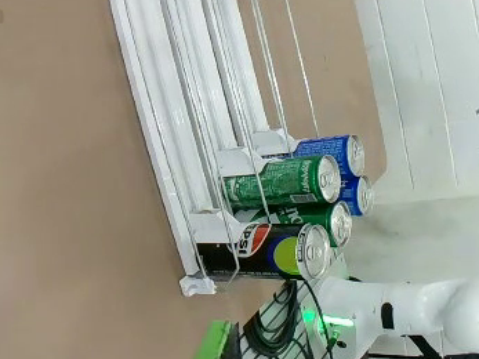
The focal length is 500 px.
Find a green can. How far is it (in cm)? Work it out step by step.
Pixel: (296, 180)
Opposite edges: (225, 186), (340, 178)
Apparent span = sqrt((340 - 225)**2 + (186 - 178)**2) = 115 px
Real span ~ 13.0 cm
Depth = focal length * real span / apparent span = 500 * 13.0 / 115 = 56.5 cm
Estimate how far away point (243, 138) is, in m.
0.621
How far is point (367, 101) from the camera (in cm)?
103.3
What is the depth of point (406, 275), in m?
2.141
